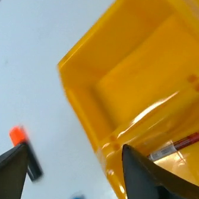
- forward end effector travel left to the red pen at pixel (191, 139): 6.5 cm.
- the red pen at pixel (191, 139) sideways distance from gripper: Right: 12.2 cm.
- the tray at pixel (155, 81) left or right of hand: Right.
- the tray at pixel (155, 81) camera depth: 28.0 cm.
